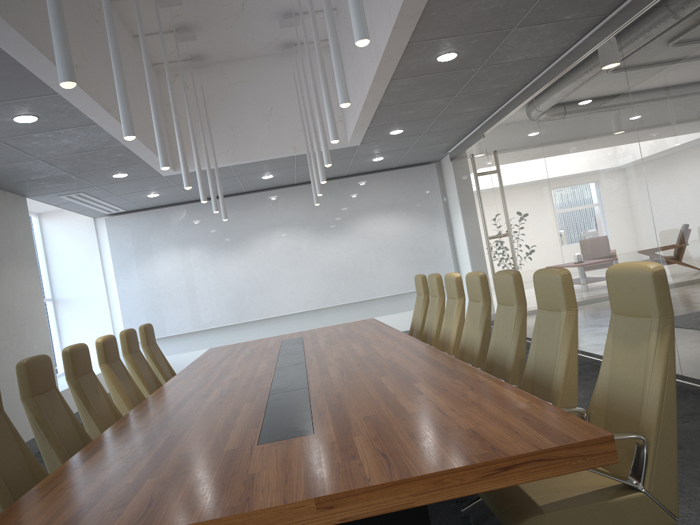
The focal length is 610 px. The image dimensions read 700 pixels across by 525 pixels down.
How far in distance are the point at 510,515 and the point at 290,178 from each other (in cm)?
930

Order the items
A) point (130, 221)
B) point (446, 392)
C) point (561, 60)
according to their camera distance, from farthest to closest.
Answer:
point (130, 221), point (561, 60), point (446, 392)

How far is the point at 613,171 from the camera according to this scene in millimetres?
6050

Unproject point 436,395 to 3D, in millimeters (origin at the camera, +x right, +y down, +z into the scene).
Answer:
(446, 686, 3127)

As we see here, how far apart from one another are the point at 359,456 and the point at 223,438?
96 centimetres

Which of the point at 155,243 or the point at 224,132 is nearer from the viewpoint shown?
the point at 224,132

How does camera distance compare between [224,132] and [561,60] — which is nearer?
[561,60]

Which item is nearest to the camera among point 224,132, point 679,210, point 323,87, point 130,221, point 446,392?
point 446,392

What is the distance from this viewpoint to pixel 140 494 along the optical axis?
2.35 meters

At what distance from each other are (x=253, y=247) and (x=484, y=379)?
9.07m

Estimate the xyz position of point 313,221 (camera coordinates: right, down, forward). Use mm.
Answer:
(-728, -809, 12060)

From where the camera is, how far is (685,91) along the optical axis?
482 cm

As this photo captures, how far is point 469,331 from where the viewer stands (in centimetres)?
543

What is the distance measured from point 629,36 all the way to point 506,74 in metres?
1.68

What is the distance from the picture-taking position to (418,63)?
19.6 ft

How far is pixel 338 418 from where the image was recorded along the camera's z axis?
3001 mm

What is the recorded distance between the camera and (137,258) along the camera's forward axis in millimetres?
11739

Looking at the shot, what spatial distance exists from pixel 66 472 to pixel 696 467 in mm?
3676

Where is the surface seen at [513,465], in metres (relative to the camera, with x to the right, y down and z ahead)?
(0.55, 0.68, 2.05)

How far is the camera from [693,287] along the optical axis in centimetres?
514

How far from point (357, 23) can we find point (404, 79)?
379 centimetres

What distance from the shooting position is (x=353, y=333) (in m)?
6.94

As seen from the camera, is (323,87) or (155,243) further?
(155,243)
